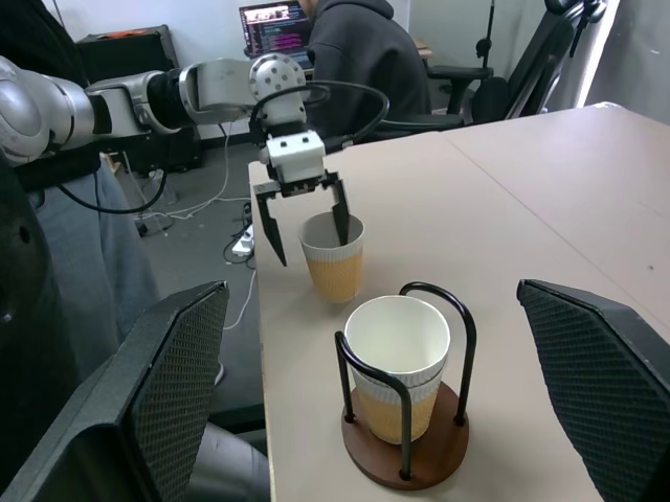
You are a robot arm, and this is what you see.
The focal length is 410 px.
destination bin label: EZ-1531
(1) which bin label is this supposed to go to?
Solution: it should go to the bin labeled EZ-1531.
(2) Depth to the seated person @ (x=361, y=47), please. In centimeters, please.
Solution: About 104.4 cm
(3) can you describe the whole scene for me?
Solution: a pale table has a paper cup with a robot arm's gripper at it, and a round wooden holder with black wire loops holding paper cupware nearby. two dark textured gripper fingers frame the view at the bottom. behind the table, someone in a dark hoodie sits near a screen, and another person stands at the left.
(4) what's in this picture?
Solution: a robot arm is reaching its gripper into a paper cup on a table, with more paper cup in a wire-and-wood holder closer to the camera.
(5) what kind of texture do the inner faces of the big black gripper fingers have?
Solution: they have a fine, grid-like textured surface.
(6) In this photo, does point (x=418, y=258) lie less than 92 cm from the point the shot was taken from?
Solution: Yes
